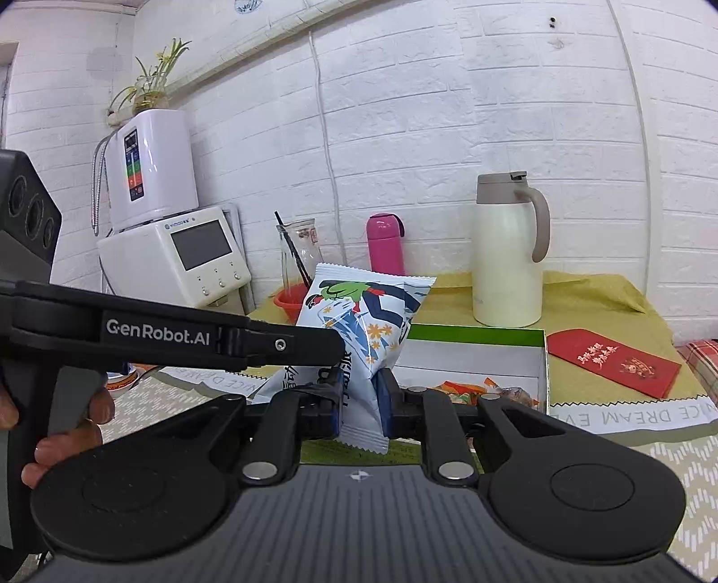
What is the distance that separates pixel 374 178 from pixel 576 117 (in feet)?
1.435

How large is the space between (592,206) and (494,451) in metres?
0.638

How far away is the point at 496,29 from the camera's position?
1.519 ft

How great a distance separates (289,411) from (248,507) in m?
0.038

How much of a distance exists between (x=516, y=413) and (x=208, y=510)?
0.245 ft

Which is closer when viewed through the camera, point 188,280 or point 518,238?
point 518,238

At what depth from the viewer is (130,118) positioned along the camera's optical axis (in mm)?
685

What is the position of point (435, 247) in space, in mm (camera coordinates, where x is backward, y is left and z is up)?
(-669, -154, 90)

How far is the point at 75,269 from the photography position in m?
0.783

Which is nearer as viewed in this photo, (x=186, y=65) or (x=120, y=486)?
(x=120, y=486)

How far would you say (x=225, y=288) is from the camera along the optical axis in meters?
0.773

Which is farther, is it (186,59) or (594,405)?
(186,59)

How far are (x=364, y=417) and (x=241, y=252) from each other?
31.50 inches

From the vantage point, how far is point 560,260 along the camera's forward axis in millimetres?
572

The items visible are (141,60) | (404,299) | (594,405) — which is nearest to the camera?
(404,299)

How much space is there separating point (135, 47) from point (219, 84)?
606mm

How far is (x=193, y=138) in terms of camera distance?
2.701ft

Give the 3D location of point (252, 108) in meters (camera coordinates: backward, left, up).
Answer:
(-0.724, 0.272, 0.461)

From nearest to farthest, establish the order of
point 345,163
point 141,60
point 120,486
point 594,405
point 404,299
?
point 120,486, point 404,299, point 594,405, point 345,163, point 141,60

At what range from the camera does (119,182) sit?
2.278ft

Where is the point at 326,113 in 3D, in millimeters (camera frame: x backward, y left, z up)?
(-661, 75, 391)

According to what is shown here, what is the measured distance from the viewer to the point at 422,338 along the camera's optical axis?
43.5cm

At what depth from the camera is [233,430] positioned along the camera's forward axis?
7.4 cm
